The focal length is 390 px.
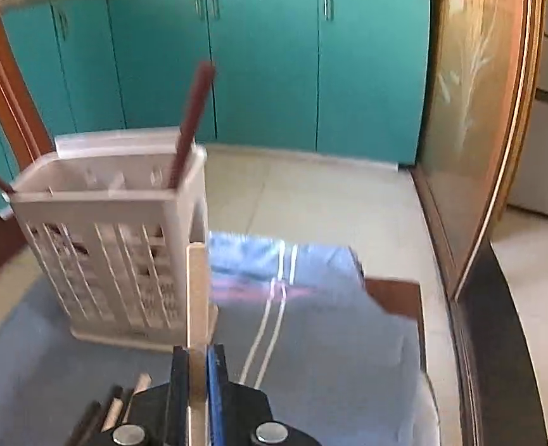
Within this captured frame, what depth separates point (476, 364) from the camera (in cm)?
80.1

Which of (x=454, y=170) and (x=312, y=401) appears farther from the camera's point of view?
(x=454, y=170)

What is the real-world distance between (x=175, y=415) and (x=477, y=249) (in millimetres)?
965

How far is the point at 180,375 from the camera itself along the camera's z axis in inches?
3.95

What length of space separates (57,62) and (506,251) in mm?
1679

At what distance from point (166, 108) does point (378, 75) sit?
2.934ft

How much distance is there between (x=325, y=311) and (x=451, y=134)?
41.43 inches

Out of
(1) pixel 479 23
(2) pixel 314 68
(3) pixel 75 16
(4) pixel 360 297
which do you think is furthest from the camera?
(2) pixel 314 68

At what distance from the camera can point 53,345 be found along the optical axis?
307mm

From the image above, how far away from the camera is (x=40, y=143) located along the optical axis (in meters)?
0.361

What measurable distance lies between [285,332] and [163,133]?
0.192 m

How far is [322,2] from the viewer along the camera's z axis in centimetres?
128.5

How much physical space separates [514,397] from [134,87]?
174.1 centimetres

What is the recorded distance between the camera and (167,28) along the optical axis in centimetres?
140.1

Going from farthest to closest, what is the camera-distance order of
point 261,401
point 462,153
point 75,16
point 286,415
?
1. point 75,16
2. point 462,153
3. point 286,415
4. point 261,401

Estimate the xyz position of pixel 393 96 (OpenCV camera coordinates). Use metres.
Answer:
(0.482, -0.498, 1.438)

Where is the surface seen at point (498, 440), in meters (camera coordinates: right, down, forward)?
(0.504, 0.430, 0.634)

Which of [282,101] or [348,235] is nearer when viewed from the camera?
[348,235]

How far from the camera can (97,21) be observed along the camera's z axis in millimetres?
1305

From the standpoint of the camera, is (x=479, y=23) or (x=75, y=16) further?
(x=75, y=16)

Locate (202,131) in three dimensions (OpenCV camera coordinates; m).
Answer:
(-0.301, -0.400, 1.647)

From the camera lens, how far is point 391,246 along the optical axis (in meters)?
1.189

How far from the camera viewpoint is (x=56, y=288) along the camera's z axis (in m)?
0.287
